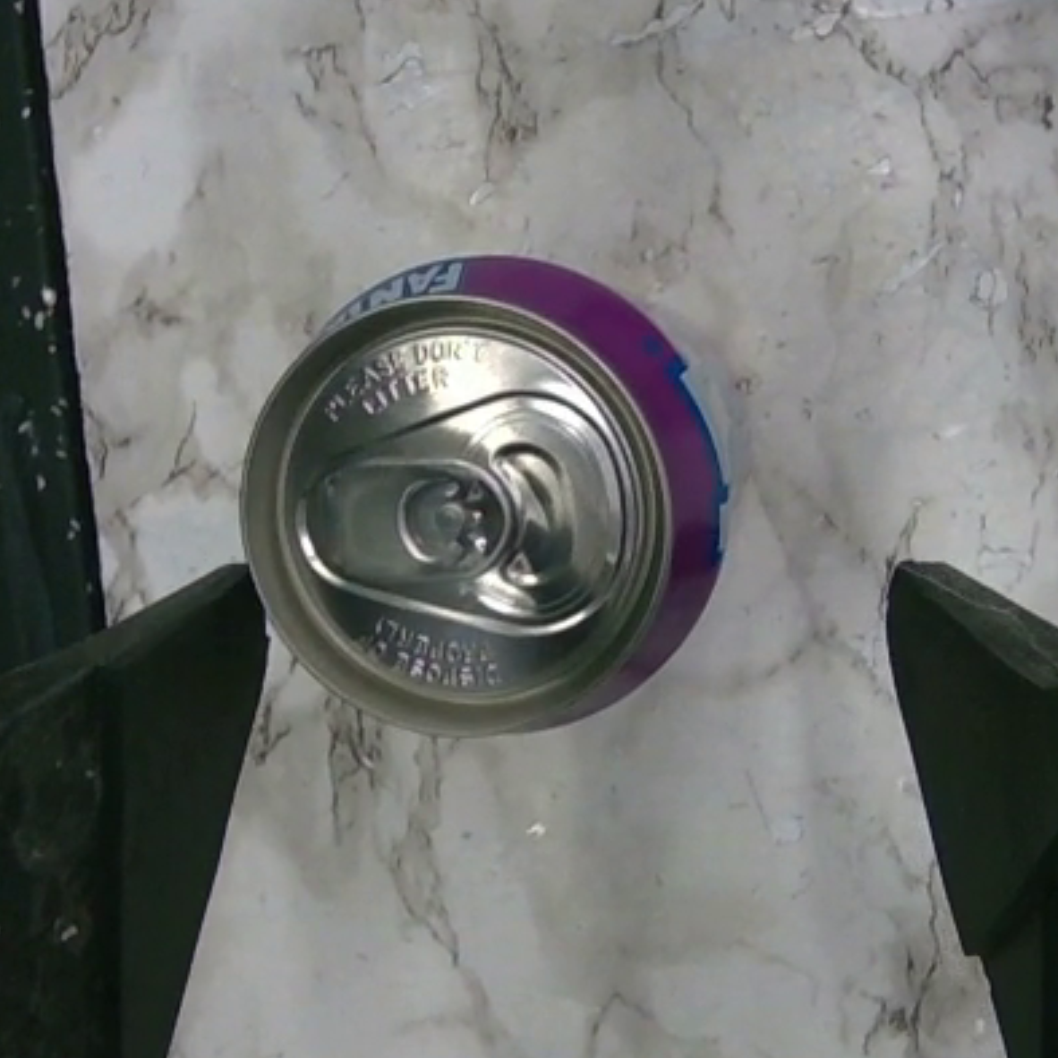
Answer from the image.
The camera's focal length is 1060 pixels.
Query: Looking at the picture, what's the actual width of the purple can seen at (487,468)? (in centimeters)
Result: Approx. 6.2 centimeters.
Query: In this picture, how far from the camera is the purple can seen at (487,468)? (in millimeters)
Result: Approx. 128 millimeters.
